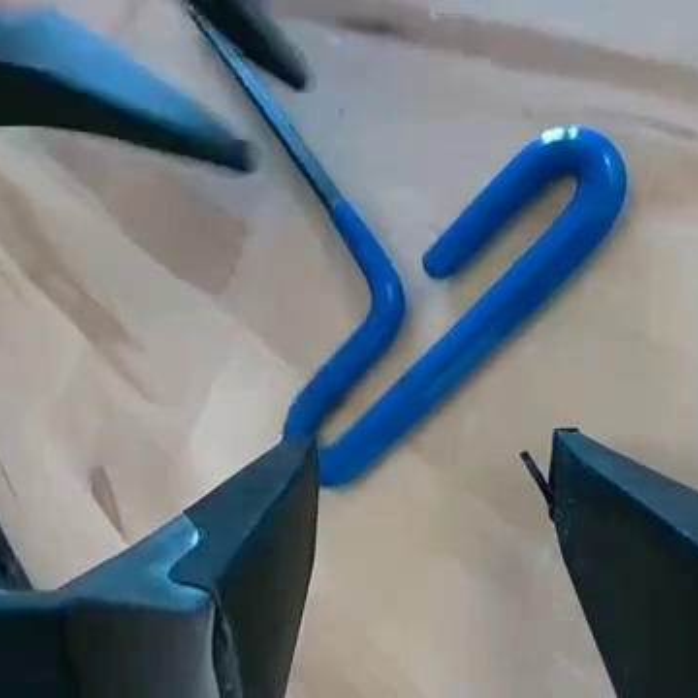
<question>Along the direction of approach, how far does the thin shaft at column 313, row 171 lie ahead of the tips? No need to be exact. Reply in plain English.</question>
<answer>The fingertips would draw level with the thin shaft at column 313, row 171 after a forward move of 3 in.</answer>
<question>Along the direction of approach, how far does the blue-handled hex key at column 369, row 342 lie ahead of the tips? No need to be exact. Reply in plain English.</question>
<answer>The fingertips would draw level with the blue-handled hex key at column 369, row 342 after a forward move of 2 in.</answer>
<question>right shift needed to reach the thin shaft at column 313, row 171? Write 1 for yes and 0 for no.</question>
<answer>0</answer>
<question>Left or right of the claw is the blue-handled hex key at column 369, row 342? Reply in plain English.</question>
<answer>Horizontally, the blue-handled hex key at column 369, row 342 is offset from the gripper to the left.</answer>
